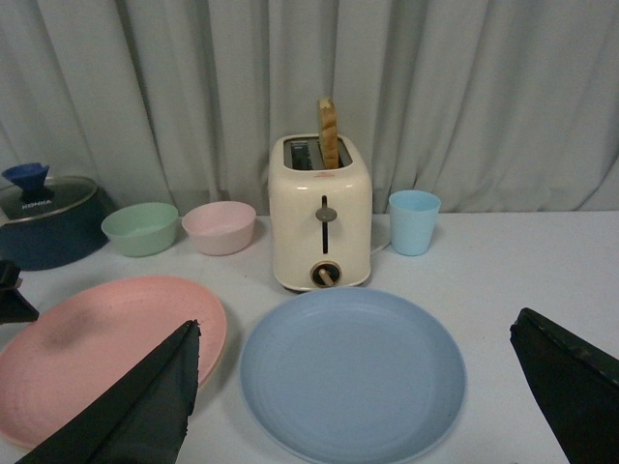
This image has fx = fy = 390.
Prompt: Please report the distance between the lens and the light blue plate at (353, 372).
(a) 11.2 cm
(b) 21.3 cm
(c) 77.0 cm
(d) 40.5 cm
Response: (d)

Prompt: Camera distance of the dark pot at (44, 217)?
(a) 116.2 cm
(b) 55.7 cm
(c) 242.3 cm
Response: (b)

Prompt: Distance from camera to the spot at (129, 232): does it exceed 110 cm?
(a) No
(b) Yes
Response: (a)

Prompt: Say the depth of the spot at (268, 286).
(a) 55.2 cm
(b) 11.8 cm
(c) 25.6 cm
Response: (a)

